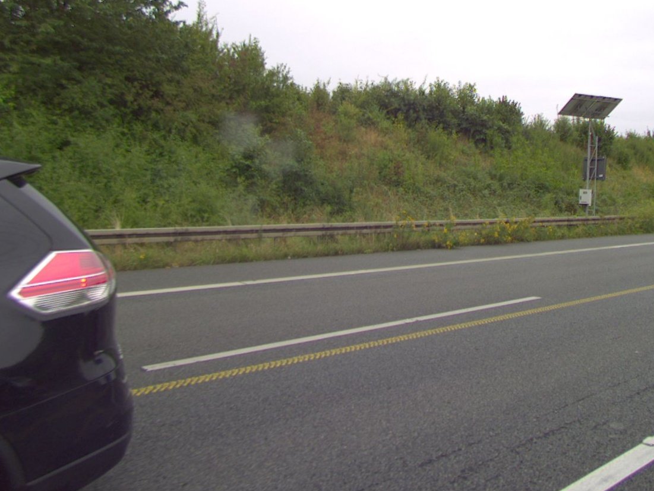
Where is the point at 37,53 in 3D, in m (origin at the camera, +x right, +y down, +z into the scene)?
(-9.24, -5.94, 19.08)

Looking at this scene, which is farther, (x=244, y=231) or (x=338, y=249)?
(x=338, y=249)

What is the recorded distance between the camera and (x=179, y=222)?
618 inches

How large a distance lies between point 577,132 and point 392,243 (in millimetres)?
31182

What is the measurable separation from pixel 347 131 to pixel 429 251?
1170 cm

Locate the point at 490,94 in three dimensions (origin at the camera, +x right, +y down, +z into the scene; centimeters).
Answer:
(997, -884, 3481)

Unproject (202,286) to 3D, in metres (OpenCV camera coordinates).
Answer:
(-1.98, 0.63, 9.66)

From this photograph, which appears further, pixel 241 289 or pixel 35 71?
pixel 35 71

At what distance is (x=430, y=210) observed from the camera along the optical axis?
23083 millimetres

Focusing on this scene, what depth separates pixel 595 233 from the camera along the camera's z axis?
2250cm

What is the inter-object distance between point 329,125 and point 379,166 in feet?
10.9

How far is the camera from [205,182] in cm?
1601

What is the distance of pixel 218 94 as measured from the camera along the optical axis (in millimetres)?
22967

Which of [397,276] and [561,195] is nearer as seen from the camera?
[397,276]

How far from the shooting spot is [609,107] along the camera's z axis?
27.3 metres

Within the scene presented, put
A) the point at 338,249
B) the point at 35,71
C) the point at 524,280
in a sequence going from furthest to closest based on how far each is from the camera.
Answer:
the point at 35,71 → the point at 338,249 → the point at 524,280

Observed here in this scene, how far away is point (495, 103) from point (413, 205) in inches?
502

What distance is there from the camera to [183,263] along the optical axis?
41.8 feet

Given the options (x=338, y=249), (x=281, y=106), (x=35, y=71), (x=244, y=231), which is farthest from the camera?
(x=281, y=106)

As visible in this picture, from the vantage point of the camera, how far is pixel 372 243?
16.1 m

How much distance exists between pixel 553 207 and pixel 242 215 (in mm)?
16581

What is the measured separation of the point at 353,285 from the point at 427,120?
812 inches

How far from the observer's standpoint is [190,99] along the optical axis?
2089 centimetres
